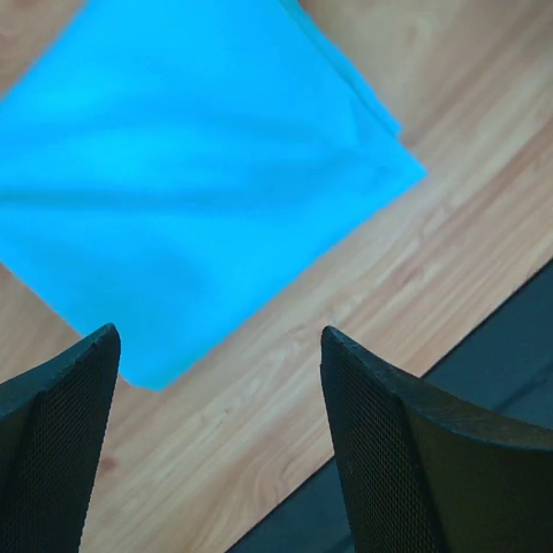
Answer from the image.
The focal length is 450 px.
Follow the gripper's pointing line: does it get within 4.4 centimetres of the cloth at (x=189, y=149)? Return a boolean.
true
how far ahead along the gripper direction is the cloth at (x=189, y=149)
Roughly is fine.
~6 inches
